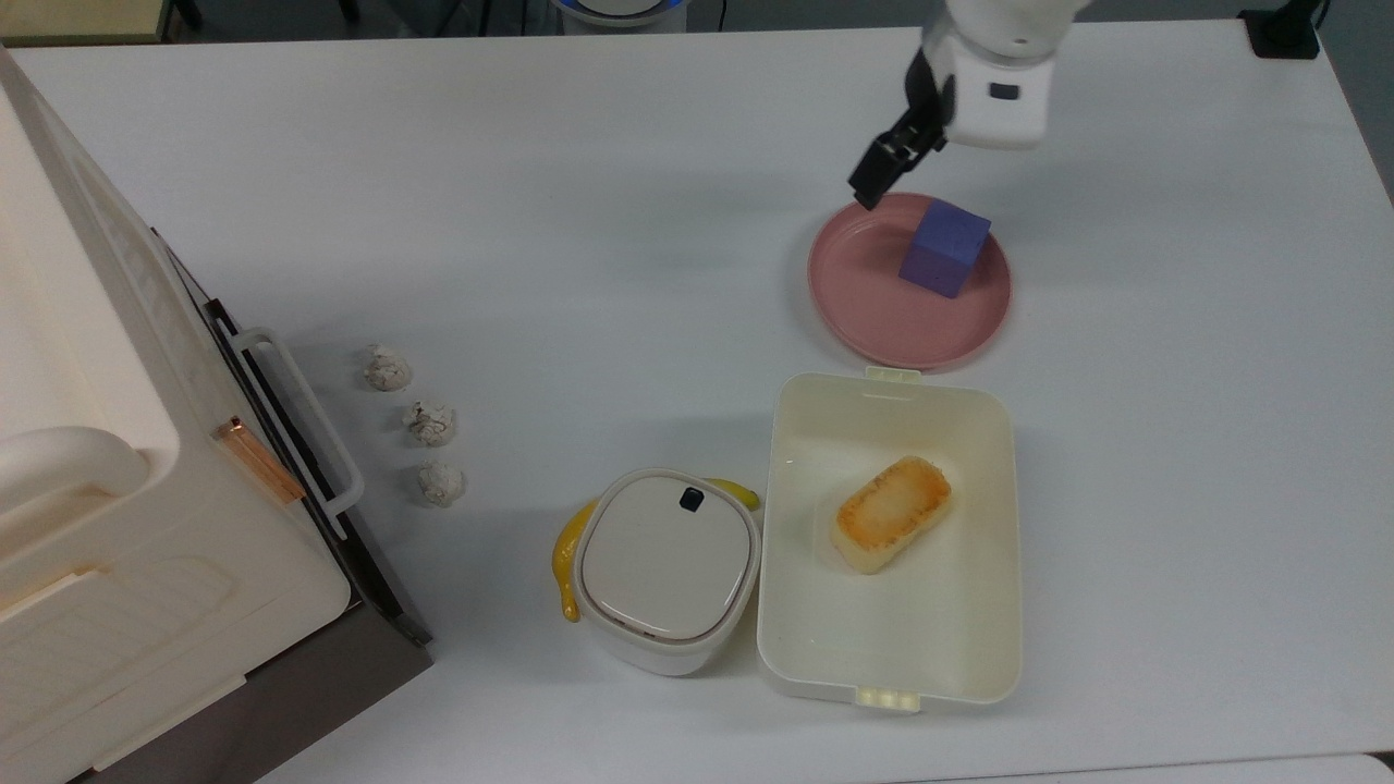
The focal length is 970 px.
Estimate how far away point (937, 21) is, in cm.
66.0
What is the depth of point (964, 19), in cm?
63.1
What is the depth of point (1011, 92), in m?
0.645
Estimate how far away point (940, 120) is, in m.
0.722
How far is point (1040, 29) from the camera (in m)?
0.618
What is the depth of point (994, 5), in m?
0.609
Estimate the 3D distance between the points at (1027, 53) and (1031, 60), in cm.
1.0
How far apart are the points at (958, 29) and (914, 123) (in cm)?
10.8
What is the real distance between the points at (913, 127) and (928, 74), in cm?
5.3
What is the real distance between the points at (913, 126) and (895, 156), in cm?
2.8
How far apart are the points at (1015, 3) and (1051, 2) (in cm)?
2.1
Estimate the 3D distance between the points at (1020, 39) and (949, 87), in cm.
5.3
